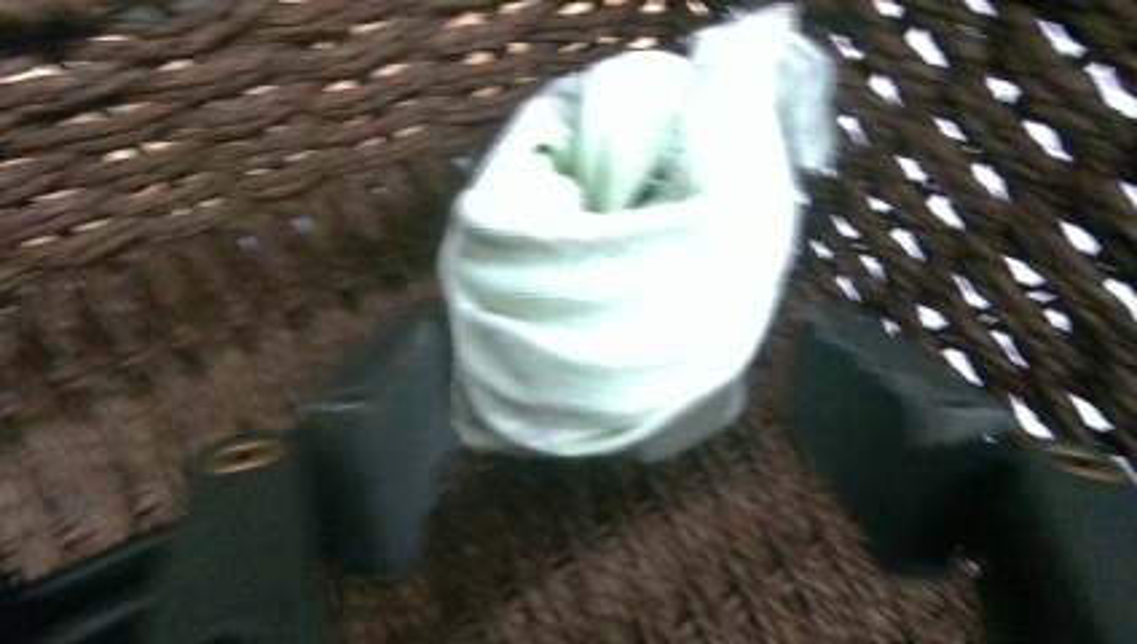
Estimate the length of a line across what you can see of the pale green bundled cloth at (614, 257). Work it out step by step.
Real size ≈ 6.4 cm
Opposite edges: (546, 456), (683, 60)
Apparent size = √((683 − 546)² + (456 − 60)²) = 419 px
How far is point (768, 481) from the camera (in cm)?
13.3
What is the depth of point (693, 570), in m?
0.126
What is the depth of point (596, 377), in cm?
8.0
